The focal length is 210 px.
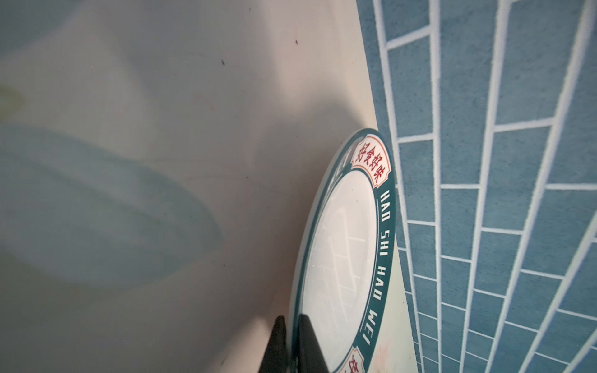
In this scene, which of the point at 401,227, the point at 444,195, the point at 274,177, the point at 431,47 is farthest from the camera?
the point at 401,227

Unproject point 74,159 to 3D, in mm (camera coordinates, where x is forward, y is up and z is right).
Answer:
(51, 10, -53)

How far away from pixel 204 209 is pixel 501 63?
24.2 centimetres

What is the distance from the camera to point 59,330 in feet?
0.163

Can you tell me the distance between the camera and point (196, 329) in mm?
75

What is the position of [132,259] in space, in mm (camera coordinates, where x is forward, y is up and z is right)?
(60, -15, -46)

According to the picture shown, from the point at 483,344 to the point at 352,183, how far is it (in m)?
0.475

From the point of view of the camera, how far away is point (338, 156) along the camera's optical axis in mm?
97

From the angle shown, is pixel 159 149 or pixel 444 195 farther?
pixel 444 195

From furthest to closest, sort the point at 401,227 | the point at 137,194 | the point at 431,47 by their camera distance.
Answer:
the point at 401,227 > the point at 431,47 > the point at 137,194

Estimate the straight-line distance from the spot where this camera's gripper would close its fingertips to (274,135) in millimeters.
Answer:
82

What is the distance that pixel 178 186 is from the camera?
0.225ft

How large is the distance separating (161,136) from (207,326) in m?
0.064

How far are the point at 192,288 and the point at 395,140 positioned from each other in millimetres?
253

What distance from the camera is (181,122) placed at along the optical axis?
0.068 meters

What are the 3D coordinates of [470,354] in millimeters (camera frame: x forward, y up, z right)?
(433, -291, 377)

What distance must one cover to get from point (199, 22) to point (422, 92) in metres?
0.212

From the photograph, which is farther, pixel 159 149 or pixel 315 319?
pixel 315 319

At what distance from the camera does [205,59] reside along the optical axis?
73mm

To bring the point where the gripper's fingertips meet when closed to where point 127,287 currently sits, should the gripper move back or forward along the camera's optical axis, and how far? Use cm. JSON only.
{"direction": "back", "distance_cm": 3.5}

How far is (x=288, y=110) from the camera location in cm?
10.7

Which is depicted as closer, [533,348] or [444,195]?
[444,195]

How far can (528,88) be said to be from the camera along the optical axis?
0.166 m

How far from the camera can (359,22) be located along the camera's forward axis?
0.180 m

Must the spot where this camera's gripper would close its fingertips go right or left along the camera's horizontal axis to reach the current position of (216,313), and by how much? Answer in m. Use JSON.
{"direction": "left", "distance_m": 0.028}

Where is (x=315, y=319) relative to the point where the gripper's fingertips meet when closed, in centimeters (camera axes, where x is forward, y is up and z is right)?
(3.1, -1.4, 1.6)

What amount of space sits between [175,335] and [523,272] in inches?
15.25
